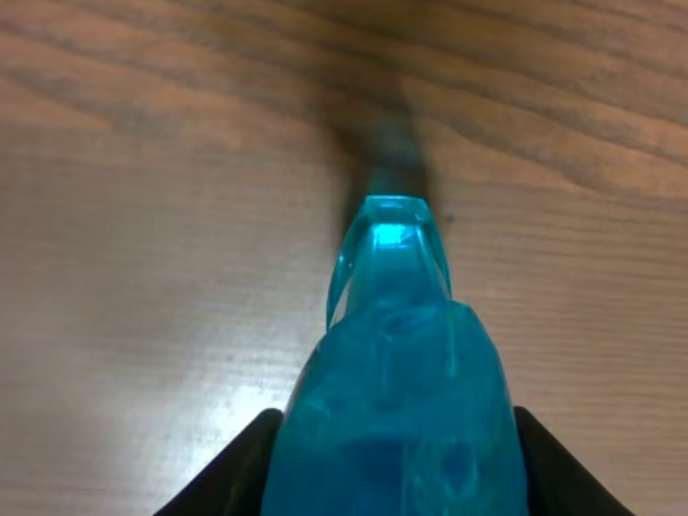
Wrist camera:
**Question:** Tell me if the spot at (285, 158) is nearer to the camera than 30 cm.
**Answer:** yep

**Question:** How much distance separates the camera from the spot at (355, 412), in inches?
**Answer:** 2.9 in or so.

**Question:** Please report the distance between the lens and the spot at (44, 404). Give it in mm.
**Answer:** Approximately 200 mm.

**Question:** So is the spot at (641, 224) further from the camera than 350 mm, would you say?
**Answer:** nope

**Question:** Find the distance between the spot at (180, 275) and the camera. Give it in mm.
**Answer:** The spot at (180, 275) sits about 195 mm away.

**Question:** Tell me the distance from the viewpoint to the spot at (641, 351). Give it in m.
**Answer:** Around 0.218 m.

